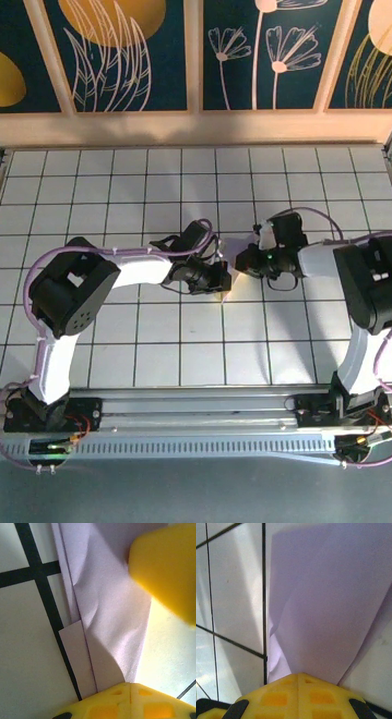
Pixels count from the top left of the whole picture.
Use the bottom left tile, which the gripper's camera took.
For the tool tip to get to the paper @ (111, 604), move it 7 mm left, 45 mm up and 5 mm forward.
